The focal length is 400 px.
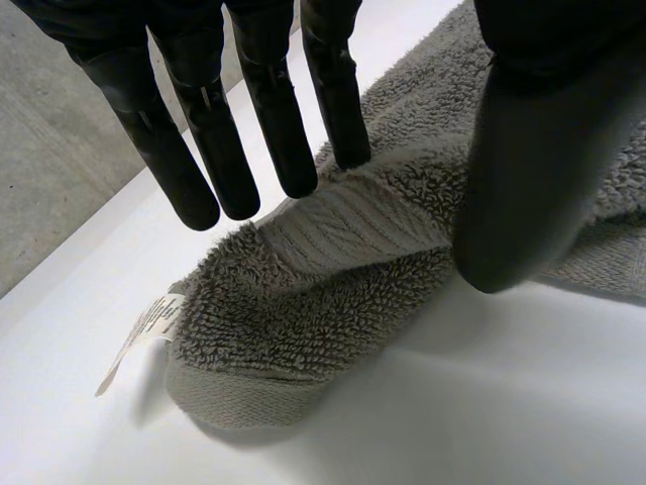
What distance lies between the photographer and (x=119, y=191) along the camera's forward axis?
56.3cm

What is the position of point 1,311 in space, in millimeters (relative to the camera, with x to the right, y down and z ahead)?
(-358, 73, 436)

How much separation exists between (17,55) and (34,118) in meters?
0.075

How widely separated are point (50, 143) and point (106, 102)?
0.311ft

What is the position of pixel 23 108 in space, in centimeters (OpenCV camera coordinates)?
(-37.6, -17.2, 49.1)

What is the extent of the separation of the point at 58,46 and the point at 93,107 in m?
0.080

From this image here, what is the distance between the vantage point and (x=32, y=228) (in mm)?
505

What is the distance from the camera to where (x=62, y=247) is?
506 mm

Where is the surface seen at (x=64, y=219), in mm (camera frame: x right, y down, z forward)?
(-350, -35, 528)

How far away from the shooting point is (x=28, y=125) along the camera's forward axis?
496mm

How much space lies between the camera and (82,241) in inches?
18.44

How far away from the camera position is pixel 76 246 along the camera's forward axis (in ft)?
1.540

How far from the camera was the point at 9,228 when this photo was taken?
48.9 centimetres

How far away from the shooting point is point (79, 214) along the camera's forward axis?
1.771 feet

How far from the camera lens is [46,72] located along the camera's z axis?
19.89 inches
